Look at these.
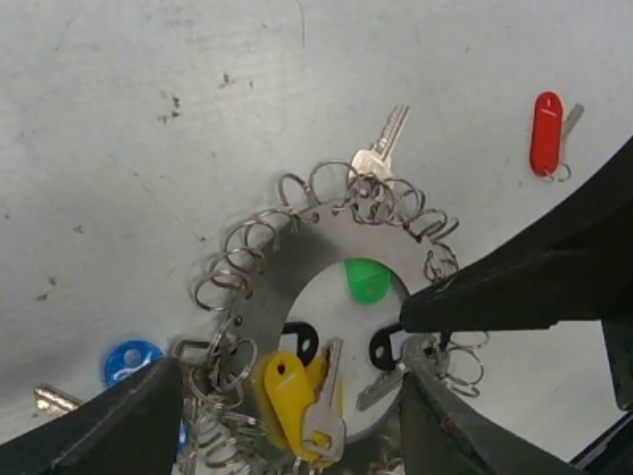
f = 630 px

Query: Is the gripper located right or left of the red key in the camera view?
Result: left
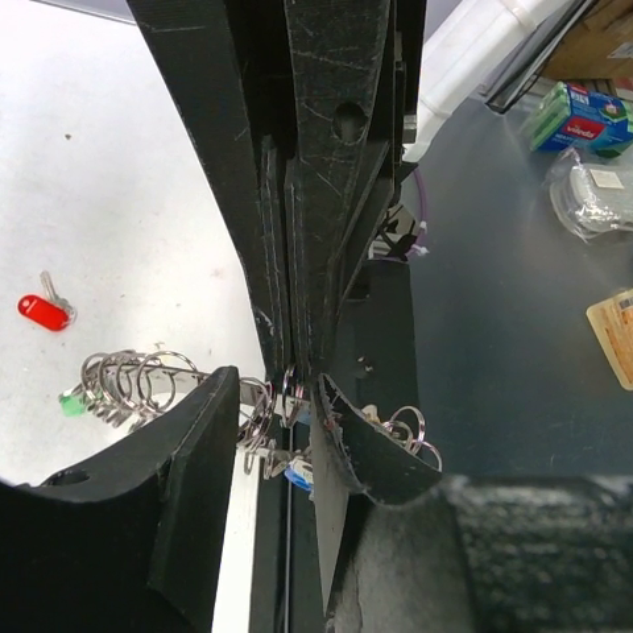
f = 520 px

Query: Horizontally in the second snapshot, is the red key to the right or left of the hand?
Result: left
